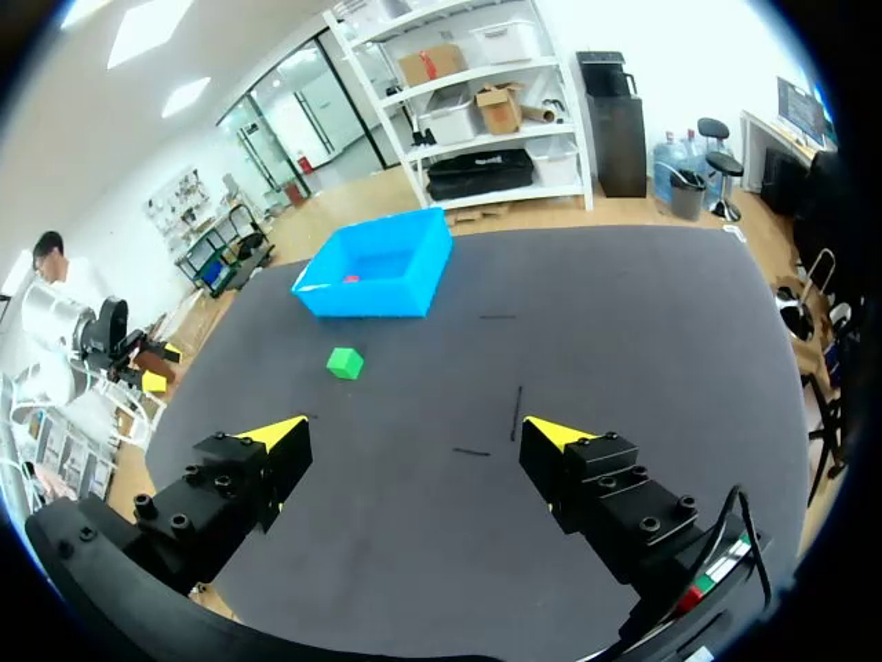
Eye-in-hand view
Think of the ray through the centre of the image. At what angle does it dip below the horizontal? 47 degrees.
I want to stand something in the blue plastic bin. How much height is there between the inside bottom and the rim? 3 inches.
